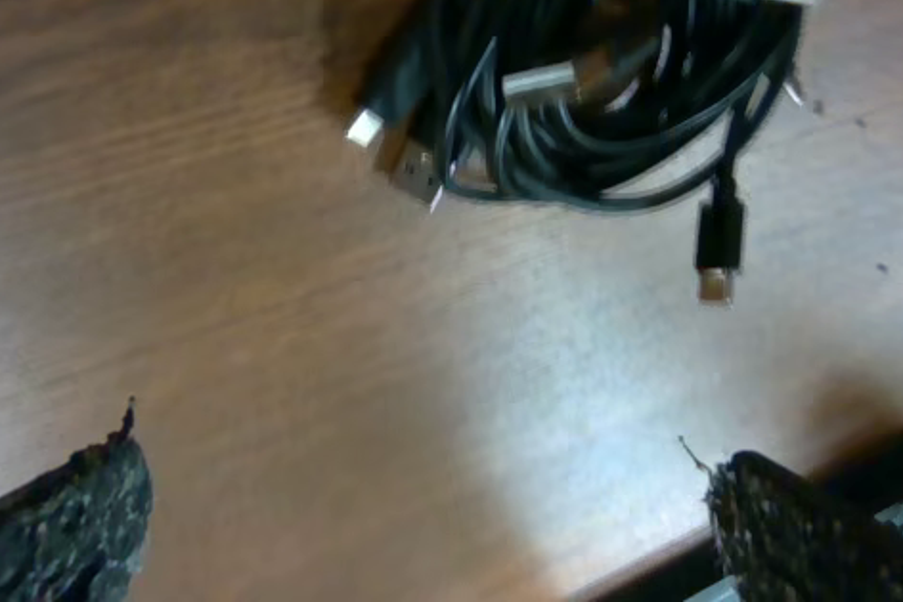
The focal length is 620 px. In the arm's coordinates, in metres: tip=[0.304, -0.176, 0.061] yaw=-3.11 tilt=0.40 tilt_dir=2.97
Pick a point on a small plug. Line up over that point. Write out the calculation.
Small plug: at (720, 236)
Going straight down, the gripper lands at: (331, 256)
Error right in the picture ≈ 0.076 m
Error up in the picture ≈ 0.014 m
Picture right, in the arm's axes = (cos(yaw), sin(yaw)) = (cos(-3.11), sin(-3.11)) = (-1.000, -0.032)
Picture up, in the arm's axes = (-sin(yaw), cos(yaw)) = (0.032, -1.000)
Move = error right × picture right + error up × picture up = 0.076 × (-1.000, -0.032) + 0.014 × (0.032, -1.000) = (-0.076, -0.016) m
Goal = tip + move = (0.304, -0.176) + (-0.076, -0.016) = (0.228, -0.192) m
Distance to move = √((-0.076)² + (-0.016)²) = 0.078 m
Lined up to begin with (within 0.02 m)? 0.078 ≥ 0.02, so no
